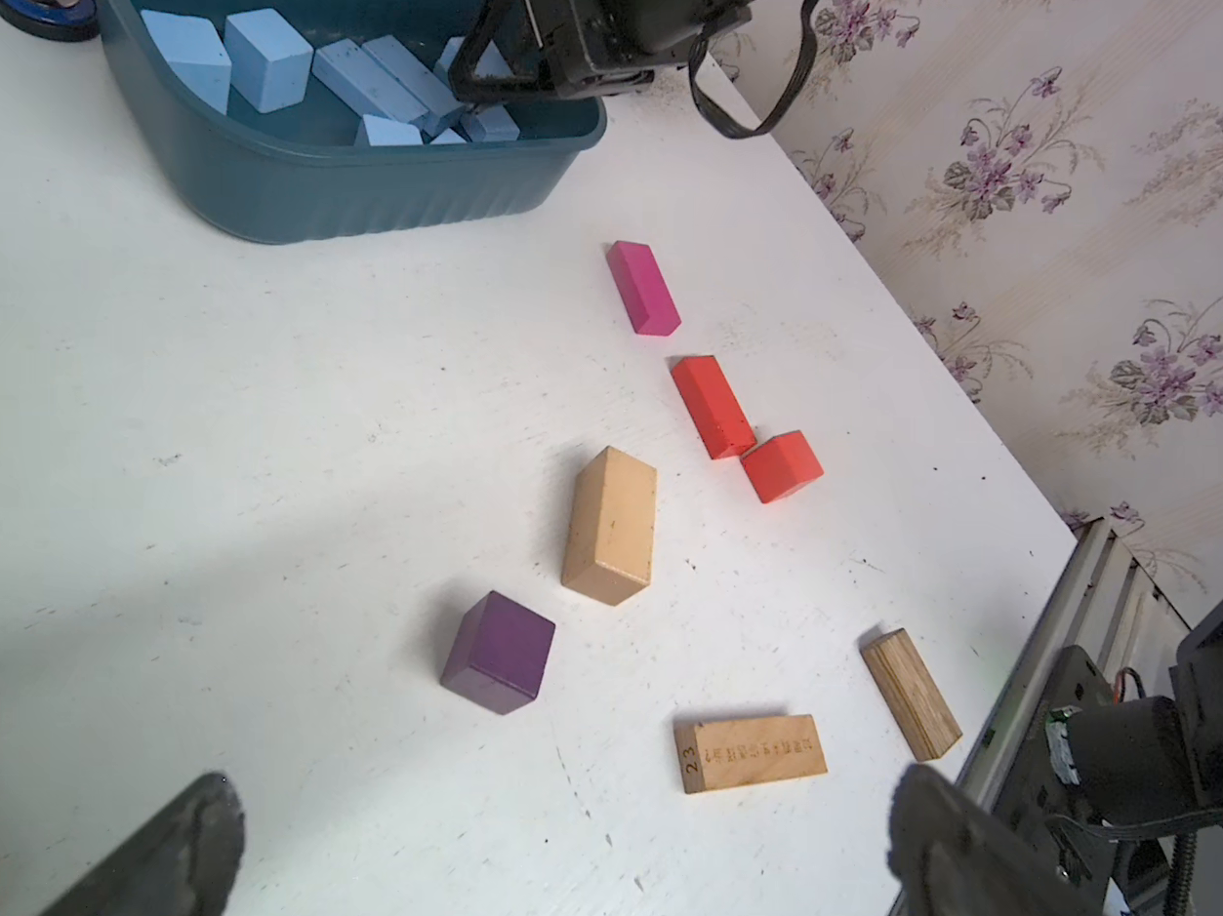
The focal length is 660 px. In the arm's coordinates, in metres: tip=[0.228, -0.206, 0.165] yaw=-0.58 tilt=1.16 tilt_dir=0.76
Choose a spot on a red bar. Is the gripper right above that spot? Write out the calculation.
Red bar: pixel (712, 404)
Where the gripper would land: (338, 880)
Offset right in the image ≈ 0.168 m
Offset up in the image ≈ 0.229 m
Image right, in the arm's axes = (cos(yaw), sin(yaw)) = (cos(-0.58), sin(-0.58)) = (0.836, -0.548)
Image up, in the arm's axes = (-sin(yaw), cos(yaw)) = (0.548, 0.836)
Move = offset right × image right + offset up × image up = 0.168 × (0.836, -0.548) + 0.229 × (0.548, 0.836) = (0.266, 0.099) m
New position = tip + move = (0.228, -0.206) + (0.266, 0.099) = (0.494, -0.107) m
Distance to move = √(0.266² + 0.099²) = 0.284 m
Lined up (within 0.02 m)? 0.284 ≥ 0.02, so no
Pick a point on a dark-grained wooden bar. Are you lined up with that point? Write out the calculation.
Dark-grained wooden bar: pixel (911, 694)
Where the gripper would land: (338, 880)
Offset right in the image ≈ 0.286 m
Offset up in the image ≈ 0.088 m
Image right, in the arm's axes = (cos(yaw), sin(yaw)) = (cos(-0.58), sin(-0.58)) = (0.836, -0.548)
Image up, in the arm's axes = (-sin(yaw), cos(yaw)) = (0.548, 0.836)
Move = offset right × image right + offset up × image up = 0.286 × (0.836, -0.548) + 0.088 × (0.548, 0.836) = (0.287, -0.083) m
New position = tip + move = (0.228, -0.206) + (0.287, -0.083) = (0.515, -0.289) m
Distance to move = √(0.287² + (-0.083)²) = 0.299 m
Lined up (within 0.02 m)? 0.299 ≥ 0.02, so no
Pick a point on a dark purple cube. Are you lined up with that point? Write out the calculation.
Dark purple cube: pixel (496, 655)
Where the gripper would land: (338, 880)
Offset right in the image ≈ 0.037 m
Offset up in the image ≈ 0.064 m
Image right, in the arm's axes = (cos(yaw), sin(yaw)) = (cos(-0.58), sin(-0.58)) = (0.836, -0.548)
Image up, in the arm's axes = (-sin(yaw), cos(yaw)) = (0.548, 0.836)
Move = offset right × image right + offset up × image up = 0.037 × (0.836, -0.548) + 0.064 × (0.548, 0.836) = (0.066, 0.033) m
New position = tip + move = (0.228, -0.206) + (0.066, 0.033) = (0.294, -0.173) m
Distance to move = √(0.066² + 0.033²) = 0.074 m
Lined up (within 0.02 m)? 0.074 ≥ 0.02, so no
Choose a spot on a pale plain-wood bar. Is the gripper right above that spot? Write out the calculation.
Pale plain-wood bar: pixel (613, 521)
Where the gripper would land: (338, 880)
Offset right in the image ≈ 0.087 m
Offset up in the image ≈ 0.128 m
Image right, in the arm's axes = (cos(yaw), sin(yaw)) = (cos(-0.58), sin(-0.58)) = (0.836, -0.548)
Image up, in the arm's axes = (-sin(yaw), cos(yaw)) = (0.548, 0.836)
Move = offset right × image right + offset up × image up = 0.087 × (0.836, -0.548) + 0.128 × (0.548, 0.836) = (0.143, 0.059) m
New position = tip + move = (0.228, -0.206) + (0.143, 0.059) = (0.371, -0.147) m
Distance to move = √(0.143² + 0.059²) = 0.155 m
Lined up (within 0.02 m)? 0.155 ≥ 0.02, so no
